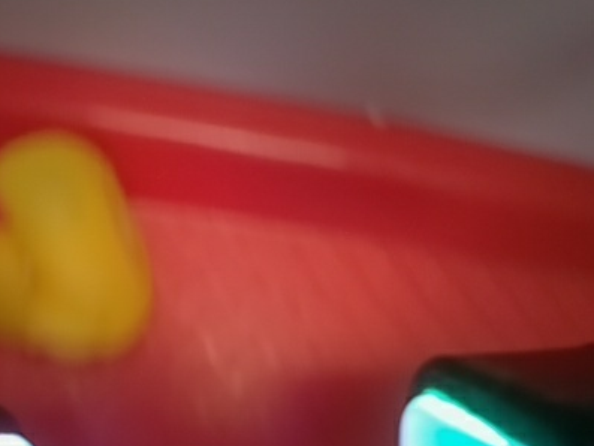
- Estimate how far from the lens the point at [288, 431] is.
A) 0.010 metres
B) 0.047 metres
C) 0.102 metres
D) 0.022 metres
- C
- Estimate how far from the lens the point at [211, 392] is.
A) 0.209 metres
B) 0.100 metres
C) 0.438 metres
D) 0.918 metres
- B
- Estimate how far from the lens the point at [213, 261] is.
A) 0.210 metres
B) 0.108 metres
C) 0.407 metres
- B
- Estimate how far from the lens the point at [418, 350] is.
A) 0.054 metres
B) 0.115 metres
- B
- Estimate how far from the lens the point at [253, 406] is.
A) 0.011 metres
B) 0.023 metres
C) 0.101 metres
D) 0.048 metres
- C
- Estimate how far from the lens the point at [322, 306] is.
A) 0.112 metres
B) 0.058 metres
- A
